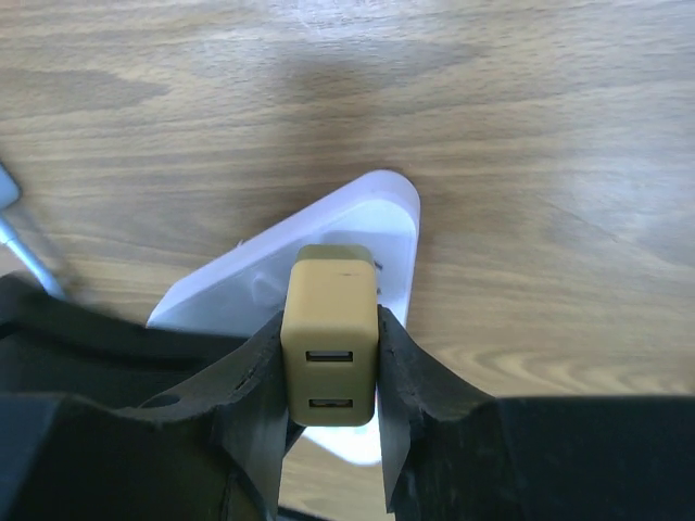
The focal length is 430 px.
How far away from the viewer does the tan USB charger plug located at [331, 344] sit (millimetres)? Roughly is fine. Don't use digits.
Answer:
One hundred fourteen millimetres
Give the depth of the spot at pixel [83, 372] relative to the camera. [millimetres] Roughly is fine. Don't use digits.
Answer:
One hundred nine millimetres
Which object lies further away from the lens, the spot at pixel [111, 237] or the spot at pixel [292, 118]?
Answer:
The spot at pixel [111, 237]
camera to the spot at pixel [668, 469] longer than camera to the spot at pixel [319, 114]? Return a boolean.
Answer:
False
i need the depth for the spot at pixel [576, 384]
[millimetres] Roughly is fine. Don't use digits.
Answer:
One hundred ninety-seven millimetres
